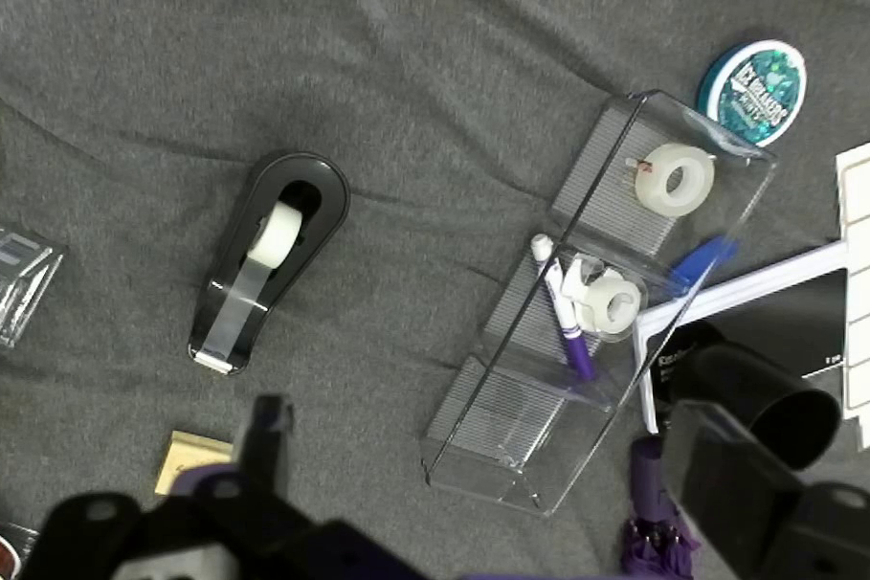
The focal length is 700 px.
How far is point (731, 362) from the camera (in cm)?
58.4
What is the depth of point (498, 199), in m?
0.55
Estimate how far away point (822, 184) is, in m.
0.59
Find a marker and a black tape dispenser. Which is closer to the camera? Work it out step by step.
Marker: pixel (543, 245), depth ≈ 56.9 cm
Black tape dispenser: pixel (292, 207), depth ≈ 46.9 cm
Comparison: 46.9 < 56.9
Answer: black tape dispenser
